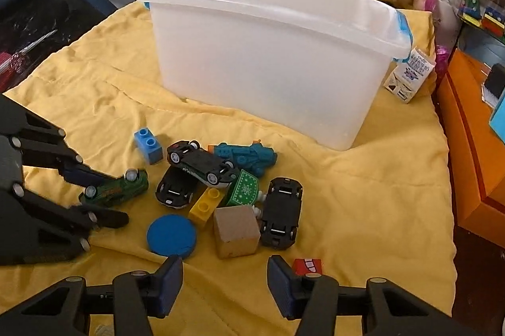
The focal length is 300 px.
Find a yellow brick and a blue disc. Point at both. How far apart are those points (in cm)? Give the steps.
Yellow brick: at (205, 205), depth: about 23.3 cm
Blue disc: at (172, 235), depth: about 22.7 cm
Offset in the image plane: about 3.5 cm
Depth offset = 23.3 - 22.7 = 0.6 cm
Straight-line distance = sqrt(offset in the image plane^2 + depth offset^2) = sqrt(3.5^2 + 0.6^2) = 3.6 cm
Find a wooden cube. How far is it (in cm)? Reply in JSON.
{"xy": [235, 231], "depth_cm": 21.1}
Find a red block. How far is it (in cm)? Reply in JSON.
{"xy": [307, 265], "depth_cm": 20.2}
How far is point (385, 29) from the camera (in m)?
0.284
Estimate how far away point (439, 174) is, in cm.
26.8
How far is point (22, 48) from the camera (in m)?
0.731
